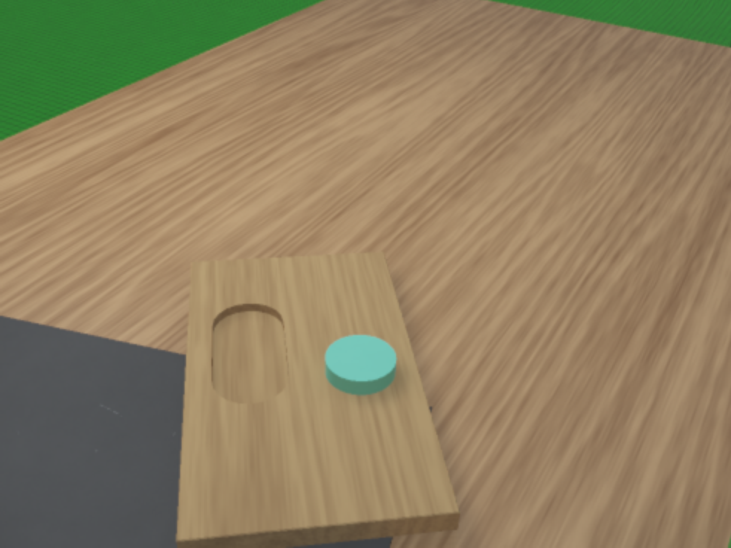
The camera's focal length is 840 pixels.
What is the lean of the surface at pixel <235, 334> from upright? 90°
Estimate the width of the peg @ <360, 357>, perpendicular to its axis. 0.037 meters
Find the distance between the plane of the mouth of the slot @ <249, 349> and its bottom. 0.006 meters
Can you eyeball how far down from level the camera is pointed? 34°
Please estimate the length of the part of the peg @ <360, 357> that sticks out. 0.009 meters
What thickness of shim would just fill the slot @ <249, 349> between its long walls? 0.039 meters
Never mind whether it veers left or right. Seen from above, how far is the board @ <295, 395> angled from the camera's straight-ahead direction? 9°
